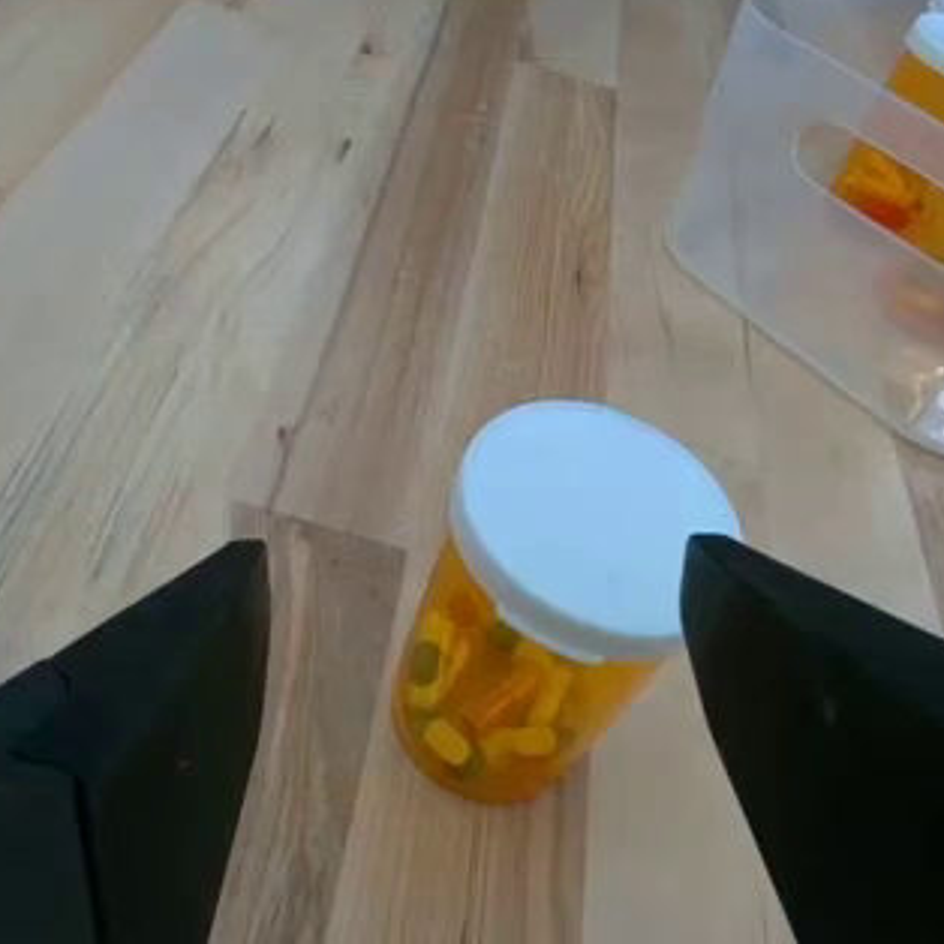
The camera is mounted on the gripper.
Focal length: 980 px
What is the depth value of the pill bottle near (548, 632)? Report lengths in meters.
0.143 m
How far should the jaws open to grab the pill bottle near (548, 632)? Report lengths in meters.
0.036 m
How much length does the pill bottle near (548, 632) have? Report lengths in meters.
0.078 m
